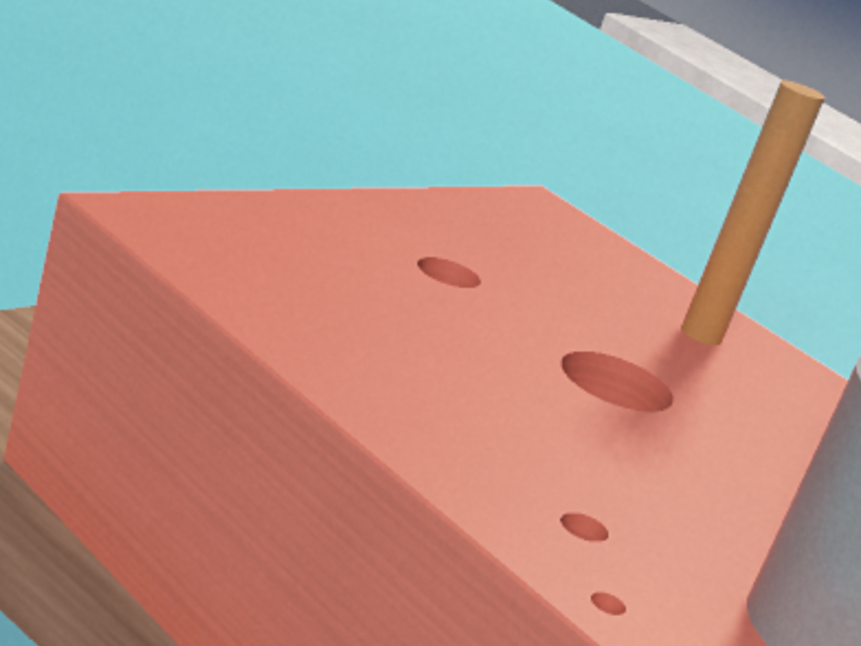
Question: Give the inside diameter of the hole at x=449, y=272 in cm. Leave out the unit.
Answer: 1.2

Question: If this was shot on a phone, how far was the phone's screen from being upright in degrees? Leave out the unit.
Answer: 23

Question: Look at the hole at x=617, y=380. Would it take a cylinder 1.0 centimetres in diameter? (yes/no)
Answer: Yes

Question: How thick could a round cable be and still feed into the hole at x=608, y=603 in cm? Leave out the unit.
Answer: 0.5

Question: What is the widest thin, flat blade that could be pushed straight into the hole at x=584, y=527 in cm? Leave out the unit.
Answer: 0.7

